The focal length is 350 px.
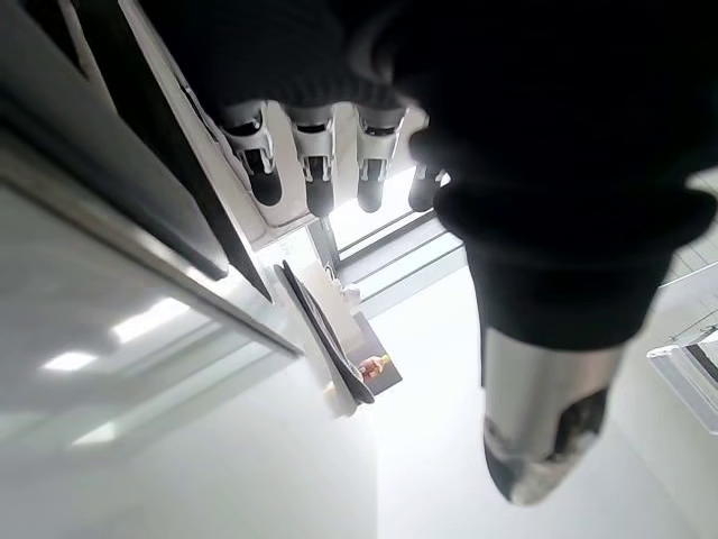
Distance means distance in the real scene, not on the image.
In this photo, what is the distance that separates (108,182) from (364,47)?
0.159 ft

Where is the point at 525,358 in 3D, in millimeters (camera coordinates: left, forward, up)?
(-31, 68, -13)

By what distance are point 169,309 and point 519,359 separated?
0.082 m

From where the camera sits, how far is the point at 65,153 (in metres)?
0.051

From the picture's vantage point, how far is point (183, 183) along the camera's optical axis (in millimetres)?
210

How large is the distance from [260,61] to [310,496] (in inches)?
8.01

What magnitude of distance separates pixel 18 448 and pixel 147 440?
0.030m

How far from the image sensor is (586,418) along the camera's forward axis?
0.071m

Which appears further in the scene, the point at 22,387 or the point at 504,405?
the point at 504,405

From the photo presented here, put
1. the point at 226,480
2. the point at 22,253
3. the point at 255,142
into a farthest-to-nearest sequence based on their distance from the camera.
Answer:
the point at 255,142, the point at 226,480, the point at 22,253

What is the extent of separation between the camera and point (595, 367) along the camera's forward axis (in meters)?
0.067

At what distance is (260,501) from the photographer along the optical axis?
12.7 cm

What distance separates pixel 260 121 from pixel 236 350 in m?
0.089

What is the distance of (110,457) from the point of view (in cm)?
6.7

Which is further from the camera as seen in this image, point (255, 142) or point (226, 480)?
point (255, 142)

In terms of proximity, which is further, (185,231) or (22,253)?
(185,231)

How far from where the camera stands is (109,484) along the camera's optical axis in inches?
2.57

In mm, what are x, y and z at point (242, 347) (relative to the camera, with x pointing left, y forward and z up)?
(49, 138, -23)

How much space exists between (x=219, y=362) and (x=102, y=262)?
62 mm

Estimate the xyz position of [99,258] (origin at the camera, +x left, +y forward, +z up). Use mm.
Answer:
(48, 63, 6)

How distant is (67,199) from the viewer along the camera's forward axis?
0.053 metres

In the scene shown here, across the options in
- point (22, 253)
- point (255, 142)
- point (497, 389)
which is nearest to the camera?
point (22, 253)

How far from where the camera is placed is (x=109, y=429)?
0.068 meters
